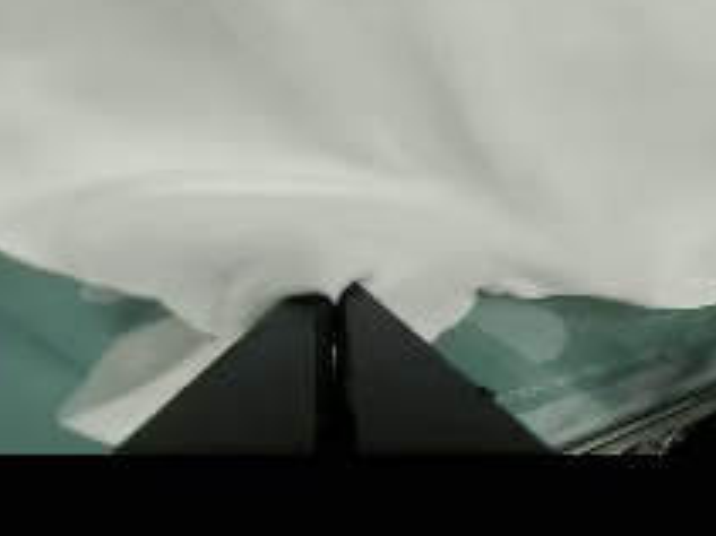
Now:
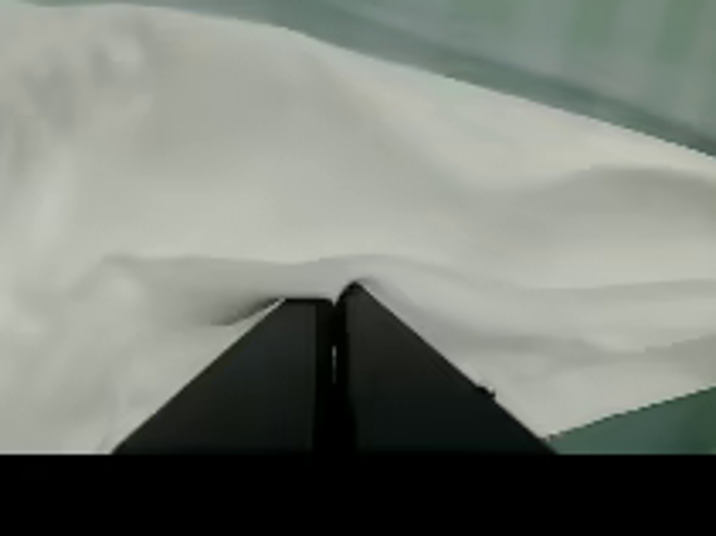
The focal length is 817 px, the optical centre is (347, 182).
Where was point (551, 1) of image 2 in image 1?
out of view
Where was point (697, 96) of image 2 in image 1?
out of view
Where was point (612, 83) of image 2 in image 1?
out of view
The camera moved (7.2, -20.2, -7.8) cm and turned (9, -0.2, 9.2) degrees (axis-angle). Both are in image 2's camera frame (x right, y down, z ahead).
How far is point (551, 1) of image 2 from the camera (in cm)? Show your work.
In image 1: out of view, so can't triangulate
Depth ~ 32.3 cm
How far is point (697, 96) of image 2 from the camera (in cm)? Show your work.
In image 1: out of view, so can't triangulate
Depth ~ 43.6 cm
